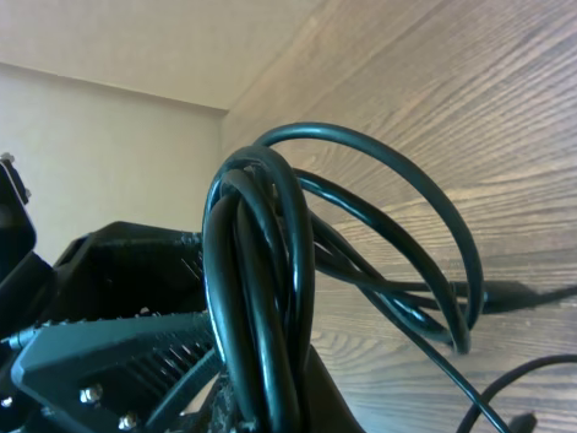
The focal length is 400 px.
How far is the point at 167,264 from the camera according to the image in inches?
7.52

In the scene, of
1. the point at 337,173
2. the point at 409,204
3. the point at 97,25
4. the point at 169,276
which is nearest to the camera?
the point at 169,276

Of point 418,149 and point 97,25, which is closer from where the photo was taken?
point 418,149

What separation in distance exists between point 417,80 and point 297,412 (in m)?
0.472

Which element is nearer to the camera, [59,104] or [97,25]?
[97,25]

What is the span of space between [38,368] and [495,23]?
44.5cm

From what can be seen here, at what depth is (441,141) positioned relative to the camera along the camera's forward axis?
43.2 cm

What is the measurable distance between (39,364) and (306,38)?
0.691 m

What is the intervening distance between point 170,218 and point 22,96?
17.01 inches

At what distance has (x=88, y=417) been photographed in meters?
0.143

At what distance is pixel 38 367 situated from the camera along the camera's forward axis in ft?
0.432

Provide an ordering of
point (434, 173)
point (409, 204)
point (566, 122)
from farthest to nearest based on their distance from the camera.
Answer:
point (409, 204) → point (434, 173) → point (566, 122)

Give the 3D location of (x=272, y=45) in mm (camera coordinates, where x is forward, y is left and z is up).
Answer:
(797, 31, 342)

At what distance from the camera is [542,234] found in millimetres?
332

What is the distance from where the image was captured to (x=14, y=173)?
0.158m

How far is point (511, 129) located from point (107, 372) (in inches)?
14.66

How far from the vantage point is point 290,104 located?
2.460 feet

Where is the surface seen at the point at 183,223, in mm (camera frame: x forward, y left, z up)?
(1029, 271, -19)

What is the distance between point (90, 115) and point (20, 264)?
931mm

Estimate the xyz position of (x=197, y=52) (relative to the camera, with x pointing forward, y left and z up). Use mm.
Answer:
(821, 187, 339)

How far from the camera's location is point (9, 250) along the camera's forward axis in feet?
0.496

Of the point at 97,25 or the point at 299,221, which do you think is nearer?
the point at 299,221

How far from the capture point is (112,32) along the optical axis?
0.764 meters
